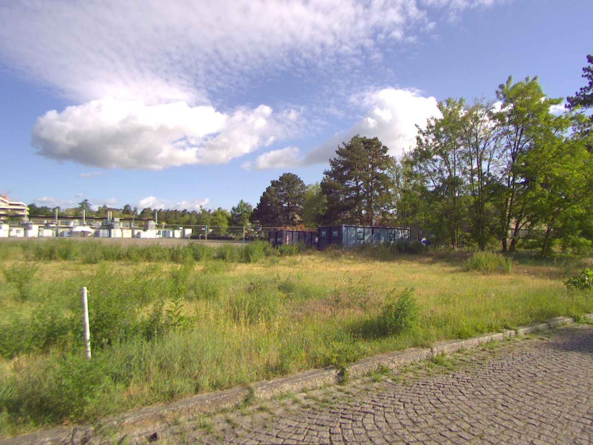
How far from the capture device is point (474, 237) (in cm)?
2228

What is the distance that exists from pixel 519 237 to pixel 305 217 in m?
58.7

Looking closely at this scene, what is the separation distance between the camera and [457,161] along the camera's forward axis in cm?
2465

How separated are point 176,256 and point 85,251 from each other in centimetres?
353

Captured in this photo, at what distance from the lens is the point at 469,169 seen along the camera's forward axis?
21594 millimetres

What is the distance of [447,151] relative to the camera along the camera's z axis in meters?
22.6

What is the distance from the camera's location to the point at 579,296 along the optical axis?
8.16 meters

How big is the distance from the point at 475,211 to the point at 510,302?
17.7 meters

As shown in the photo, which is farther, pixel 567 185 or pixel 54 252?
pixel 567 185

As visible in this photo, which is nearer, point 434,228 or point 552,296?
point 552,296

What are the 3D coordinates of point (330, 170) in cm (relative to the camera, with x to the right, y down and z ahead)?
(593, -880, 6450)

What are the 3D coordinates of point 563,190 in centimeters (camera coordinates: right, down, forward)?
(1335, -156, 1857)

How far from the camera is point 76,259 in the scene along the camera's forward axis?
14.3 metres

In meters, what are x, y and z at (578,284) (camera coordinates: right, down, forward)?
(6.83, 1.44, 8.98)

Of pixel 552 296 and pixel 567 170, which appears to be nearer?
pixel 552 296

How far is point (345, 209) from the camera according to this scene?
5995 cm

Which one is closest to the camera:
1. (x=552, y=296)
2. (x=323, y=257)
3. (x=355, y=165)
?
(x=552, y=296)

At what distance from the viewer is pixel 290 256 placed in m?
17.5

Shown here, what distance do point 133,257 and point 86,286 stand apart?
852 cm

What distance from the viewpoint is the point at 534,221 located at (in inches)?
939

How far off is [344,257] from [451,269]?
496cm

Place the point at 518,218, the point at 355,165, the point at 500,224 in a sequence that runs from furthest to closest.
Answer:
the point at 355,165 → the point at 518,218 → the point at 500,224

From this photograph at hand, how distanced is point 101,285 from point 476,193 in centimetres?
2044
